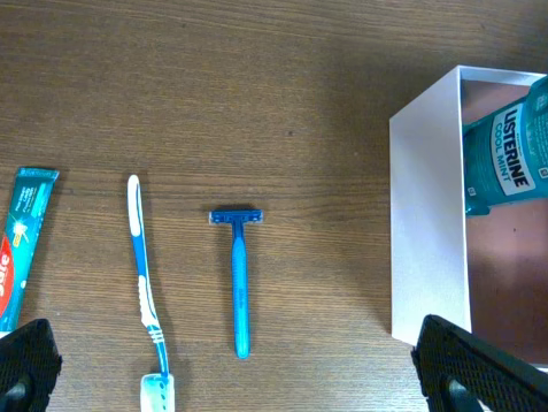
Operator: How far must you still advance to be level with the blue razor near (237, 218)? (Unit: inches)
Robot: 7.6 inches.
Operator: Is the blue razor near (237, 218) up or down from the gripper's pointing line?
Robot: Down.
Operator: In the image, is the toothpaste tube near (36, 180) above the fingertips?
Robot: Yes.
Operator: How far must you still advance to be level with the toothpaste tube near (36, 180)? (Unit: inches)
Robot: 7.8 inches.
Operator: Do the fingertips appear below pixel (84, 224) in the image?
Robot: Yes.
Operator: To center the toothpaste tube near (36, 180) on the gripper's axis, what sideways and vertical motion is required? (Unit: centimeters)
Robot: 15.8 centimeters left and 3.7 centimeters down.
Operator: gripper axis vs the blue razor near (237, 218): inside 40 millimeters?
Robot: No.
